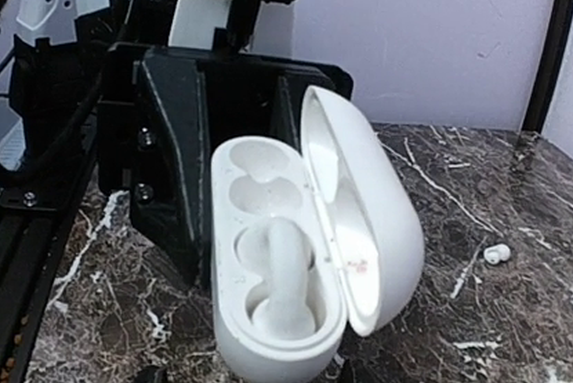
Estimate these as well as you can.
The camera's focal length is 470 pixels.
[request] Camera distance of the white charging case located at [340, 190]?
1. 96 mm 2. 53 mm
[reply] 1.
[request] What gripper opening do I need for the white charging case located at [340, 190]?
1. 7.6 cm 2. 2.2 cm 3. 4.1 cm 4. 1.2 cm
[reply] 3.
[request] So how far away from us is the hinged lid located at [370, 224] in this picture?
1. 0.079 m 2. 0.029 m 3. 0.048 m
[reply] 1.
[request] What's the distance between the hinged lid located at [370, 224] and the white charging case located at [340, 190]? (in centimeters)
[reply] 1.7 cm
